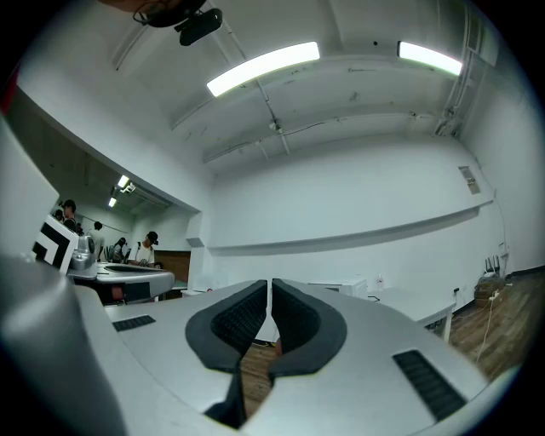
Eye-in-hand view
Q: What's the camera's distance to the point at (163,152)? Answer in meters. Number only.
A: 1.630
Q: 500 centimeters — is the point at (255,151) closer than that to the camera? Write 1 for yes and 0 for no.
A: 1
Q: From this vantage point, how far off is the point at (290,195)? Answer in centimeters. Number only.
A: 188.4
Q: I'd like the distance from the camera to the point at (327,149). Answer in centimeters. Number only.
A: 194.1
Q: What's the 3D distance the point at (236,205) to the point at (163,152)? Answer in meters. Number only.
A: 1.554
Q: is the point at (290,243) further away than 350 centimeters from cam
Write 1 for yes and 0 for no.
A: 0
